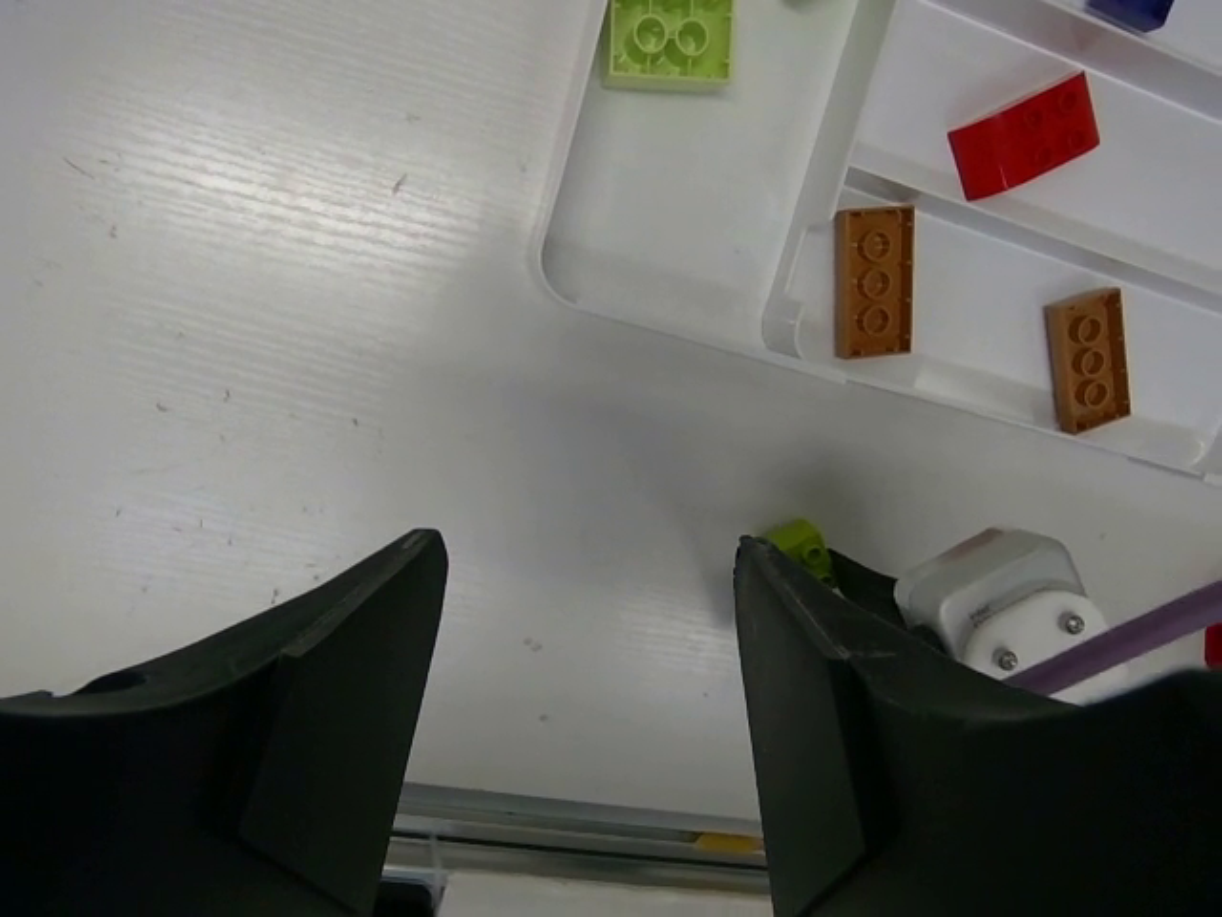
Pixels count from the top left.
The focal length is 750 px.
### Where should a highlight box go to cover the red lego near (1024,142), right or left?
right

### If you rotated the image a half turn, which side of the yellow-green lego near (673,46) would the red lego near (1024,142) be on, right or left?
left

